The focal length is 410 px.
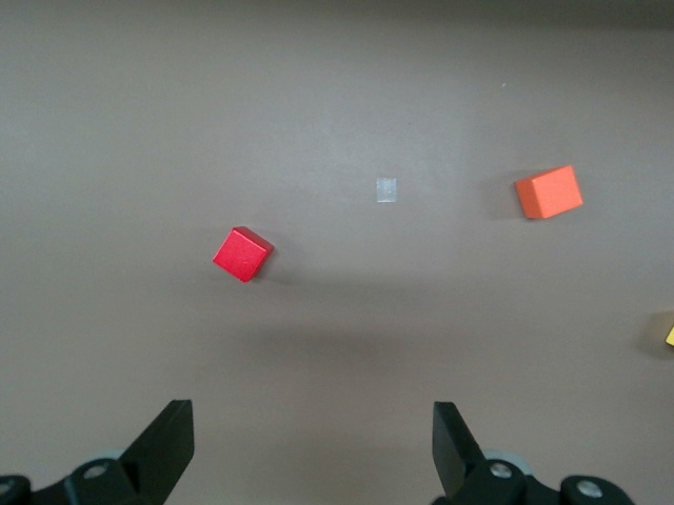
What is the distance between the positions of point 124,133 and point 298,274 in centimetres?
28.2

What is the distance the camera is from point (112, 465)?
4.20 inches

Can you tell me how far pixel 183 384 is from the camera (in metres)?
0.546

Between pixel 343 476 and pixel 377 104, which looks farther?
pixel 343 476

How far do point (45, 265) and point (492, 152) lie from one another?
0.595 meters

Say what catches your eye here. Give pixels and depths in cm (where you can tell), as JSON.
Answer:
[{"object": "orange-red cube", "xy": [548, 193], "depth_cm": 47.1}, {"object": "yellow cube", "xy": [670, 337]}, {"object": "red block", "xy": [242, 255], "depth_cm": 47.7}]

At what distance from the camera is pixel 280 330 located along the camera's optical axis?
1.766ft

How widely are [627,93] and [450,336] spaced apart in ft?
1.241

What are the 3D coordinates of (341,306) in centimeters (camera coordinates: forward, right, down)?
(53.5, 0.2, 6.5)

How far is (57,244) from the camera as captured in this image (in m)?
0.525

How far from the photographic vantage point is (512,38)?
0.500 metres

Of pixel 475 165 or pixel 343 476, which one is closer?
pixel 475 165

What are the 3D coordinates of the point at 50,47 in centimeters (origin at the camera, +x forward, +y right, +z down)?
(49.9, -35.7, -25.8)

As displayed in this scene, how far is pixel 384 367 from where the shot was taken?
1.784 feet

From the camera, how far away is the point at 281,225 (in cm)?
52.3

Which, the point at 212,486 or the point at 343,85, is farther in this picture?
the point at 212,486

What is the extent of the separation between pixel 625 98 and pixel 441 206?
10.42 inches

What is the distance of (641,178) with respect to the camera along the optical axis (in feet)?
1.699
